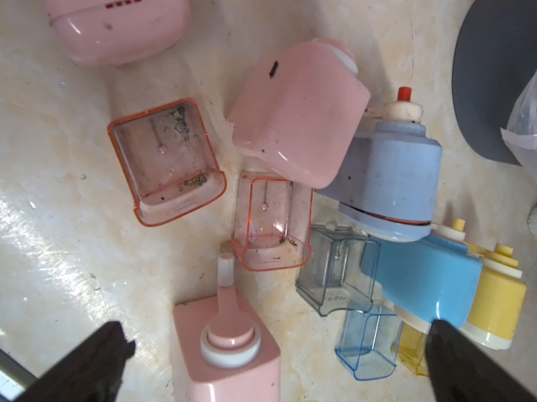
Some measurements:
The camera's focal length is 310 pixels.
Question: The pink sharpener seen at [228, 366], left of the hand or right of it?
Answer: left

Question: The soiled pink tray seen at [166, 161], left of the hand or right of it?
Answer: left

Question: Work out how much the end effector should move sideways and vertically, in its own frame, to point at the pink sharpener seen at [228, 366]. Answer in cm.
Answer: 2.5 to the left, 8.2 down

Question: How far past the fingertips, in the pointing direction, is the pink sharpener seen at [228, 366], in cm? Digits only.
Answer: 4.2

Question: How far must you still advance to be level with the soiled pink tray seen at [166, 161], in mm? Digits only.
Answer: 126

